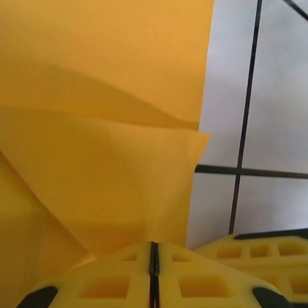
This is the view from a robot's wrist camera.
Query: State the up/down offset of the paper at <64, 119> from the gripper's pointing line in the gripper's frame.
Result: 42 mm up.
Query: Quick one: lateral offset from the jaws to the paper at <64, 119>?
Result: 27 mm left.
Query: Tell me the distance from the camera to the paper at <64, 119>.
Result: Roughly 86 mm.
